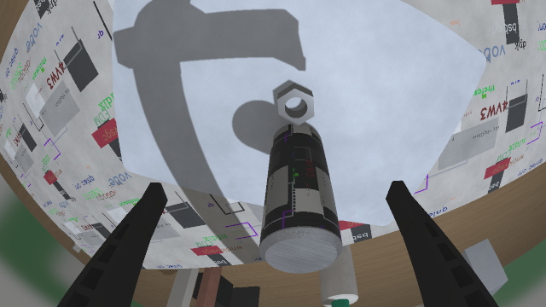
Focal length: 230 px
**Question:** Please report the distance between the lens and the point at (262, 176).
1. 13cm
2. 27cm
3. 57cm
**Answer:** 2

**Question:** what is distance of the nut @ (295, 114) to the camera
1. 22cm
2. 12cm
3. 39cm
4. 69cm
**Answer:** 1

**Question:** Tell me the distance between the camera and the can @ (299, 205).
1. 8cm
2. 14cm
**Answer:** 2

